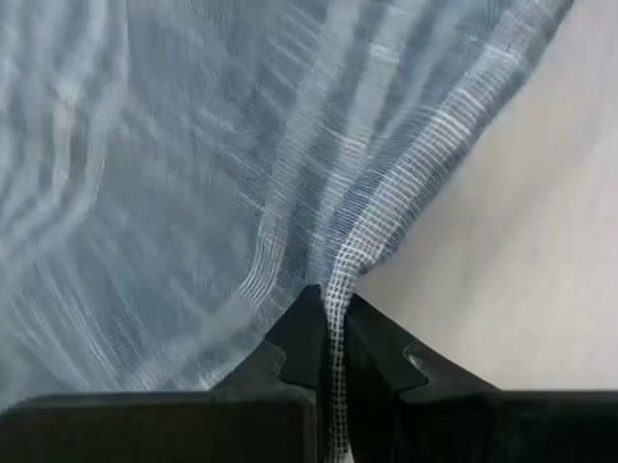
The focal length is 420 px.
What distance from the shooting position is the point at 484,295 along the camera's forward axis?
6.86 inches

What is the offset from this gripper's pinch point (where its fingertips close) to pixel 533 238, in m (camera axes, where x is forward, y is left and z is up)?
(0.071, -0.090, 0.017)

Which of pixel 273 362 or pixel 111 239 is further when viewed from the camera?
pixel 111 239

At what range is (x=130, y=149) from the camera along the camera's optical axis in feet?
0.704

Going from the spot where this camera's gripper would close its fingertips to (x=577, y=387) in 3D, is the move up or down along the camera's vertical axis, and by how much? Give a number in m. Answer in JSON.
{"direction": "down", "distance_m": 0.039}

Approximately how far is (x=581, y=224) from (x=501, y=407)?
176mm

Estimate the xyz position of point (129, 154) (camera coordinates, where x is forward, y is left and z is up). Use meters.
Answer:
(0.214, 0.094, 0.040)

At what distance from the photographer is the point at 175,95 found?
0.215 m

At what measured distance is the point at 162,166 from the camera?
211 millimetres

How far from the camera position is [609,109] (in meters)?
0.197

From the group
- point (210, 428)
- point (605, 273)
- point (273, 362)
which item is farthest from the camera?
point (605, 273)

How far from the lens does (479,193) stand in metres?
0.190

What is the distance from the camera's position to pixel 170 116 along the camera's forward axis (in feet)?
0.703

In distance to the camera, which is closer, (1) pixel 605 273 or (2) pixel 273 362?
(2) pixel 273 362

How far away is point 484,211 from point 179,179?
0.477ft

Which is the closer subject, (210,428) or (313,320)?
(210,428)

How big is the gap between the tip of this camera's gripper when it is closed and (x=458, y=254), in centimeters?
9.4

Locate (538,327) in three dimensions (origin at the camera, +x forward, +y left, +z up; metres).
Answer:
(0.168, -0.091, -0.038)

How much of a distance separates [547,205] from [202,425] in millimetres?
189

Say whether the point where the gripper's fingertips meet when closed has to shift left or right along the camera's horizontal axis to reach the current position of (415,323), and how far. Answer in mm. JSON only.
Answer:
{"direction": "right", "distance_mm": 39}

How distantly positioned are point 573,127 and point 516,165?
1.28 inches

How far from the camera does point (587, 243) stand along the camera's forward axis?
6.97 inches

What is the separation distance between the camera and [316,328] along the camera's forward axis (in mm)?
80

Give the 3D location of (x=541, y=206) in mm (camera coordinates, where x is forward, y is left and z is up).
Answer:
(185, -101, 11)

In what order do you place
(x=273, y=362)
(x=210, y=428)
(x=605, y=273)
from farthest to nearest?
(x=605, y=273), (x=273, y=362), (x=210, y=428)

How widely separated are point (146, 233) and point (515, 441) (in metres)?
0.197

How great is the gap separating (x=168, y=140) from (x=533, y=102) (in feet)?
0.593
